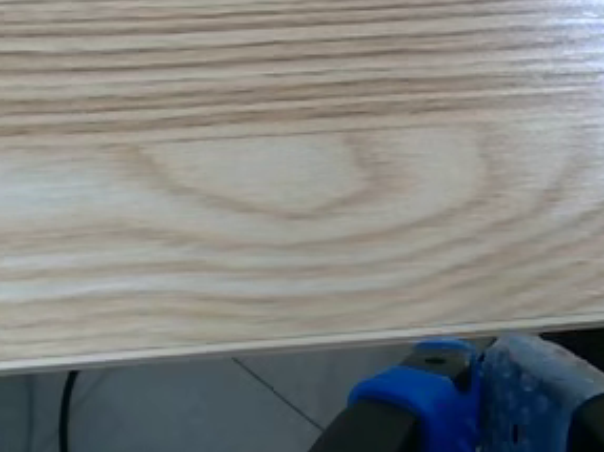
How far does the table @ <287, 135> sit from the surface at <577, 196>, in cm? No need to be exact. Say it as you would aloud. five centimetres
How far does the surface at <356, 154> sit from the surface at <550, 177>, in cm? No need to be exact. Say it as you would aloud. three centimetres
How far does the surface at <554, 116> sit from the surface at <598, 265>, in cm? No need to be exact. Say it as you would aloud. three centimetres
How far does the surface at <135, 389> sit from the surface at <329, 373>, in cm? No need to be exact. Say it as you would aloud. twenty centimetres
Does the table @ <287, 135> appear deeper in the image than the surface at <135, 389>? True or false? false
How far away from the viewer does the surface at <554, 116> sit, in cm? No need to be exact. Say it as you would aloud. fourteen centimetres
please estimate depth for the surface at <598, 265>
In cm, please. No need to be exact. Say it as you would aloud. thirteen centimetres
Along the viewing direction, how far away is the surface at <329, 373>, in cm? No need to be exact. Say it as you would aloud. eighty-six centimetres
